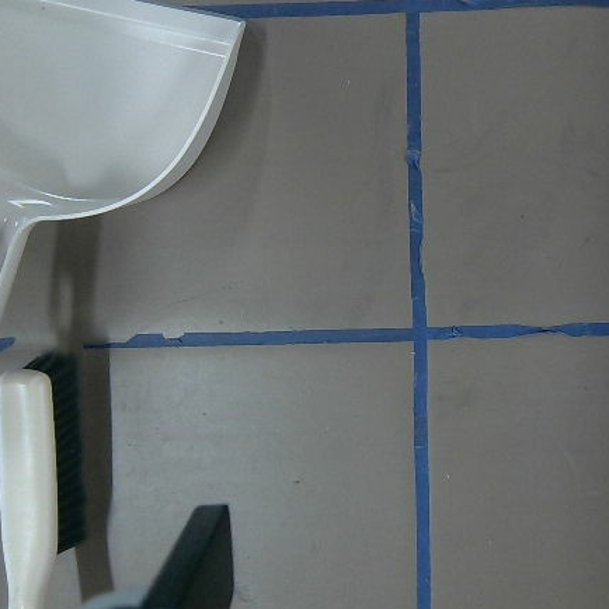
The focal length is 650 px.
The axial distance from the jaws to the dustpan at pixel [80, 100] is 33 centimetres.
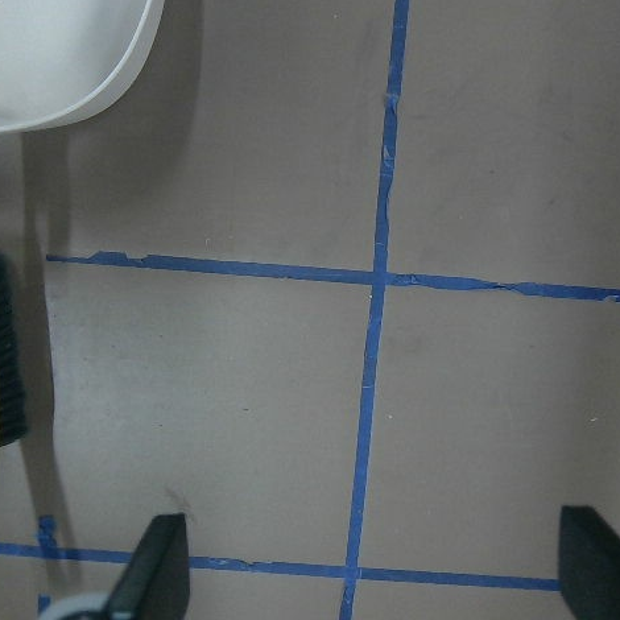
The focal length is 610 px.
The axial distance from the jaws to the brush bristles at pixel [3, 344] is 29 centimetres.
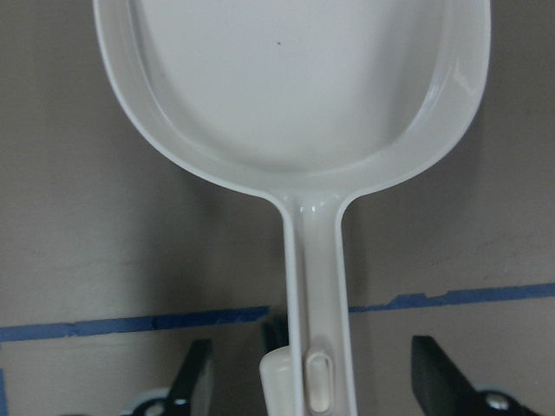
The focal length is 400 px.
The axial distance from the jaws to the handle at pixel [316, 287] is 5 centimetres.
